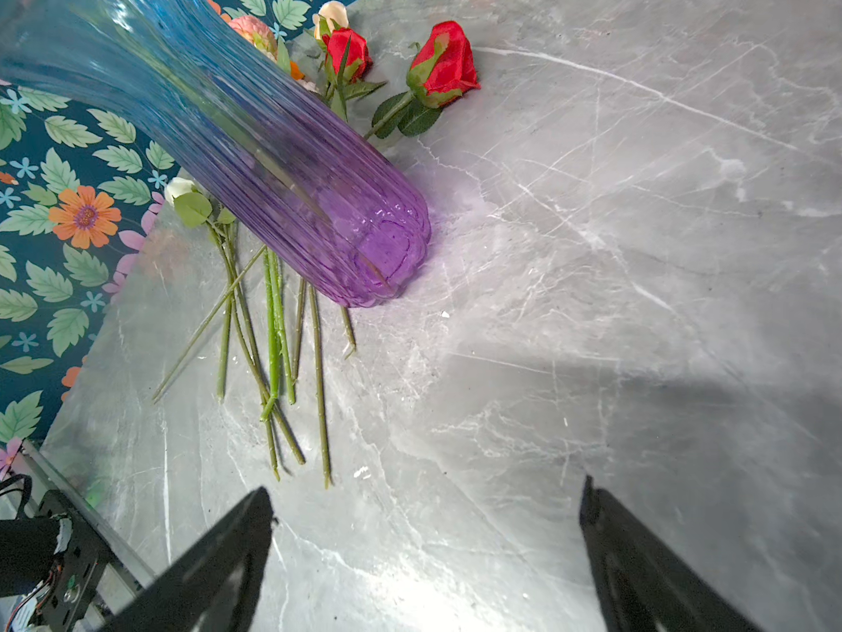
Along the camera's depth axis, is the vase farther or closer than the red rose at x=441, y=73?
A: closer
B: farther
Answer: A
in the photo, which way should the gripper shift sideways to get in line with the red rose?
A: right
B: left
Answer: A
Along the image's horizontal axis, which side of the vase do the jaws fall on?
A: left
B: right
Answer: B
